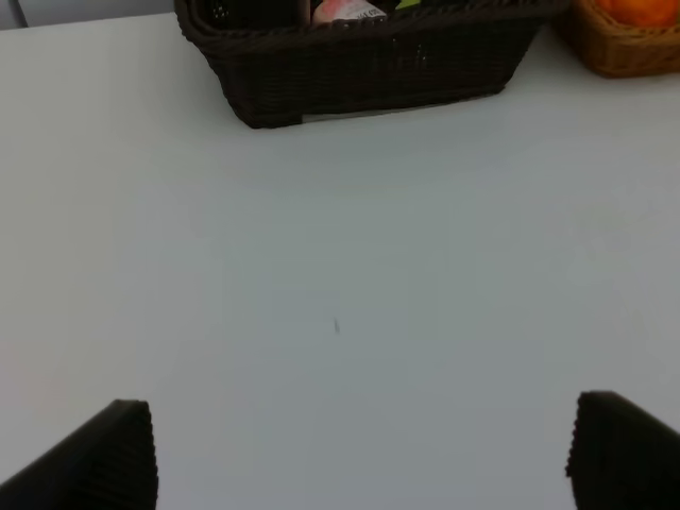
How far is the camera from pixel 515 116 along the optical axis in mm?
560

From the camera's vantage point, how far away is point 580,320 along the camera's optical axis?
16.94 inches

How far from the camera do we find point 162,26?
63.5 cm

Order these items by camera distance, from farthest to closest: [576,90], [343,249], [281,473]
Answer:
[576,90], [343,249], [281,473]

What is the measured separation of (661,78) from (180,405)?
503 millimetres

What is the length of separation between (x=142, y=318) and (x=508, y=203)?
0.280 metres

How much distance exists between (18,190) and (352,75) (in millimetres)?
270

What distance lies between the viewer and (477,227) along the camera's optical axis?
0.482m

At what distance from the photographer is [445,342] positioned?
0.419 m

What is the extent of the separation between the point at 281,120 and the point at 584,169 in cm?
25.0

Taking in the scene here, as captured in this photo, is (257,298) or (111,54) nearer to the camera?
(257,298)

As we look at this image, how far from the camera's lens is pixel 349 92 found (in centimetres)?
51.8

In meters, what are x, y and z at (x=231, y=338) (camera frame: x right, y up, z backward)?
(-0.069, -0.057, -0.418)

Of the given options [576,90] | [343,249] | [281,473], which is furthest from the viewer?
[576,90]

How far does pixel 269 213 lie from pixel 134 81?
0.204m

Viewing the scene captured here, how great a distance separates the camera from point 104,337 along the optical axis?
0.417m

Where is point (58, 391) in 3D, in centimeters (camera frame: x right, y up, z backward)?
(-16.7, -8.5, -39.2)

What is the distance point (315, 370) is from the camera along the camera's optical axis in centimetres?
40.4

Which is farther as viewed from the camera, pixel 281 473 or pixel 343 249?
pixel 343 249

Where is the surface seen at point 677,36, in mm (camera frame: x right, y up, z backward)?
(276, 173, -529)

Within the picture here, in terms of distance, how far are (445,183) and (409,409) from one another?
0.197 meters

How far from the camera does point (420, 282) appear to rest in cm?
44.9
